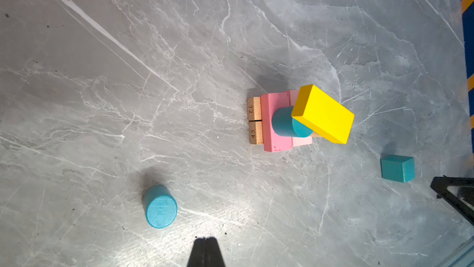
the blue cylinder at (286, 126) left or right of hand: right
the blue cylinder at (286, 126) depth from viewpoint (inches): 8.3
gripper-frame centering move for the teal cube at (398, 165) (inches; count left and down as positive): (-11.6, 4.1)
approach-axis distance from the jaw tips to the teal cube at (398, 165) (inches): 7.8
